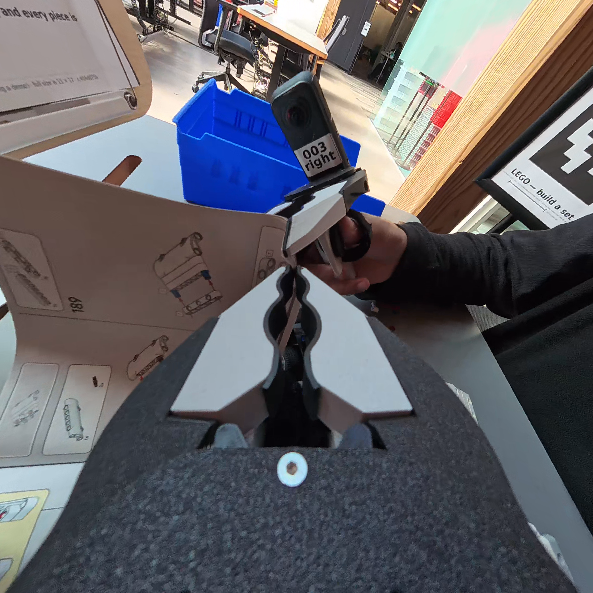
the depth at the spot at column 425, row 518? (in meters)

The depth is 0.043 m.

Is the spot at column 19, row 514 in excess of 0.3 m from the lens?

No

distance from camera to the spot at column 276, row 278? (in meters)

Around 0.122 m.

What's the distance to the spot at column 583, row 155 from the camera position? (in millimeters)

I'd estimate 491 mm.

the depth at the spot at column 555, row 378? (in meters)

The depth is 0.322 m.

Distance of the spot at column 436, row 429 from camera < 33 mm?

No

